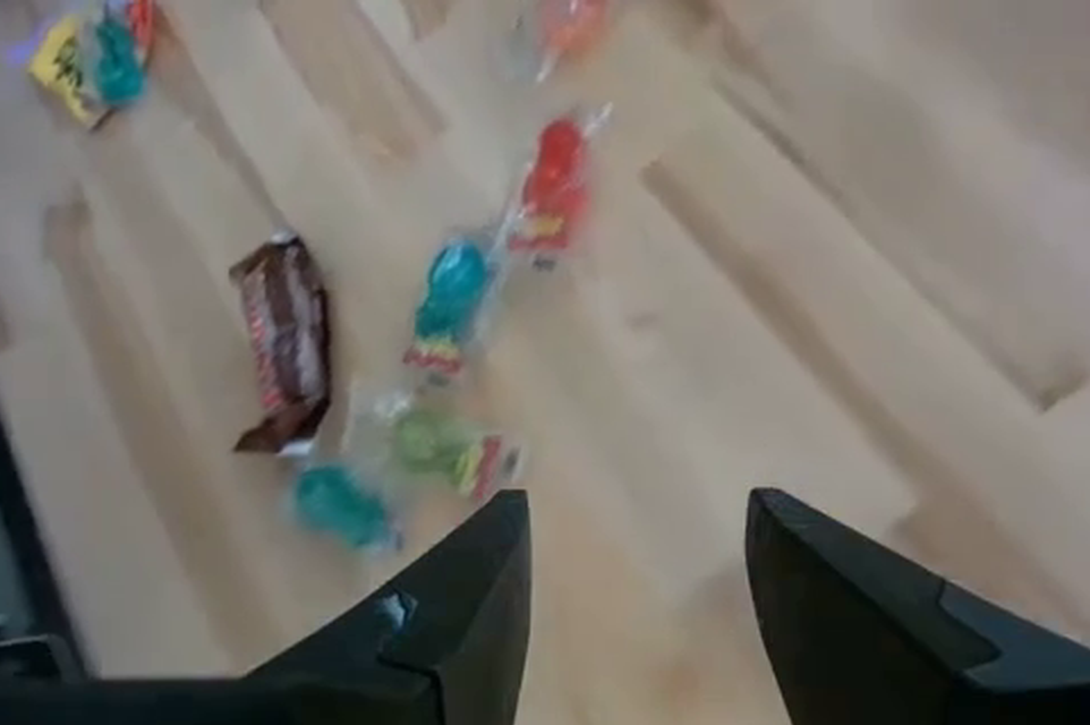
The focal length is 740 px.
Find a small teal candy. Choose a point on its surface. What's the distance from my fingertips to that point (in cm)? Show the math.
Where the fingertips would meet: at (662, 530), depth ≈ 10.9 cm
Small teal candy: at (343, 508), depth ≈ 28.5 cm
Ahead = object depth − fingertip depth = 28.5 − 10.9 = 17.6 cm
Right of the fingertips ≈ -10.6 cm
Down from the fingertips ≈ 2.2 cm
Straight-line distance = √(ahead² + right² + down²) = √(17.6² + (-10.6)² + 2.2²) = 20.7 cm
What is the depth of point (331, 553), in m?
0.294
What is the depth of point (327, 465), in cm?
29.8
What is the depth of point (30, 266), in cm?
39.3
